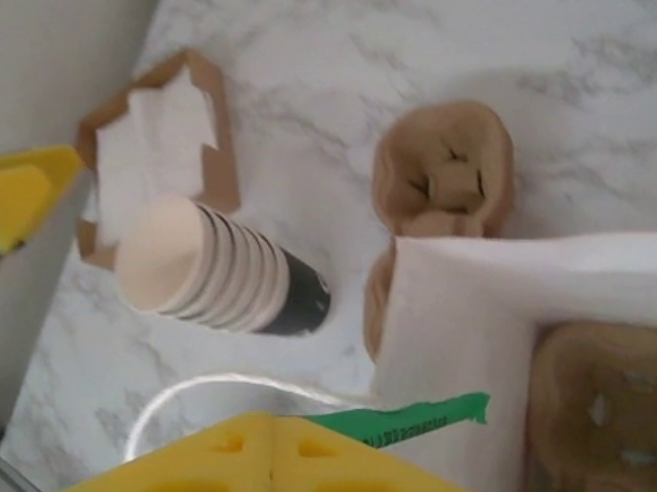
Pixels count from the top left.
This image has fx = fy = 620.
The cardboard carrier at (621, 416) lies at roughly 43.2cm from the camera.
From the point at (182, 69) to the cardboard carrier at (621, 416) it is 58.5cm.
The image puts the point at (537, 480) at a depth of 42.9cm.
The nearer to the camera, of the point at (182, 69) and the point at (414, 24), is the point at (414, 24).
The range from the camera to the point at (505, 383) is 38.9cm.
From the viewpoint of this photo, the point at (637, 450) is 42.2cm away.
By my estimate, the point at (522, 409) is 42.2cm from the camera.
